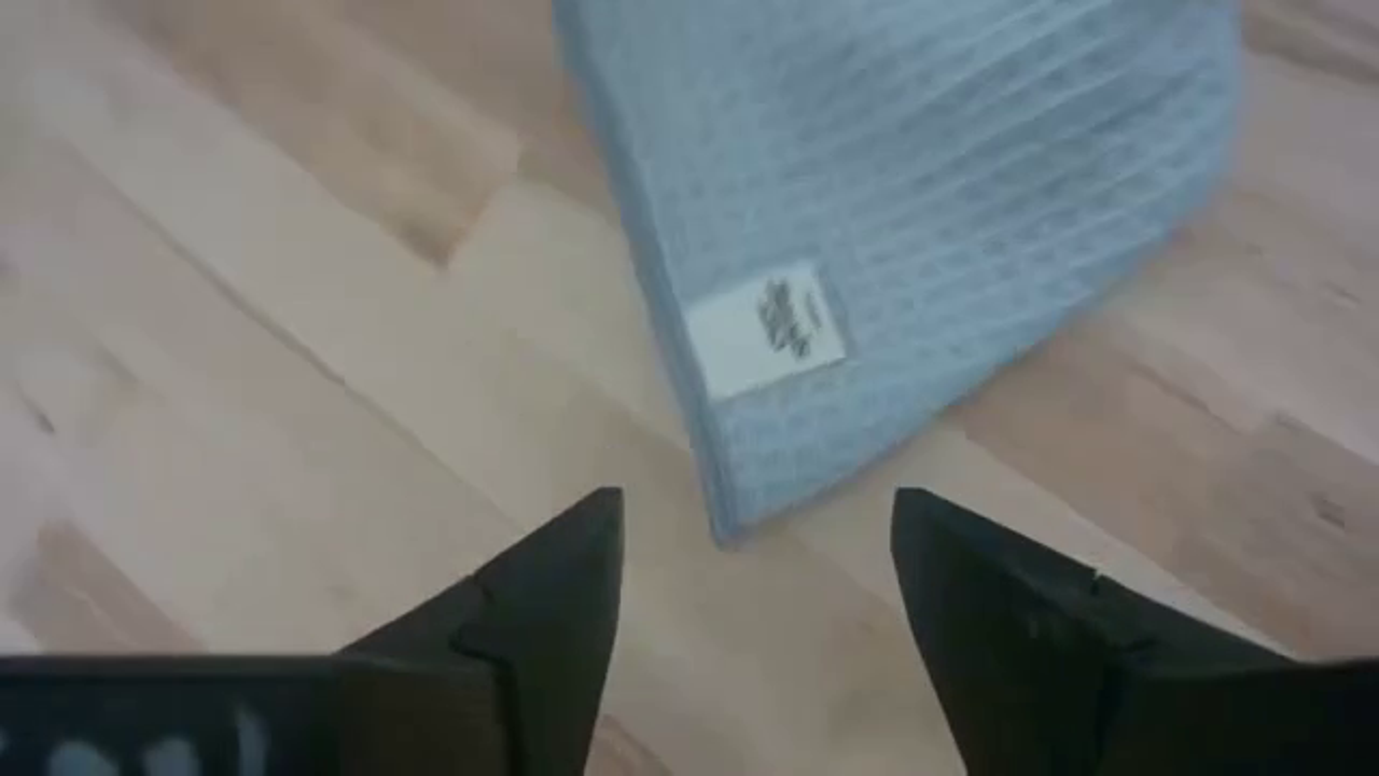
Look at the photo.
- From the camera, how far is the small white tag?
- 0.177 meters, roughly.
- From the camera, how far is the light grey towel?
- 0.174 meters, roughly.
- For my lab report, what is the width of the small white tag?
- Approximately 0.035 meters.
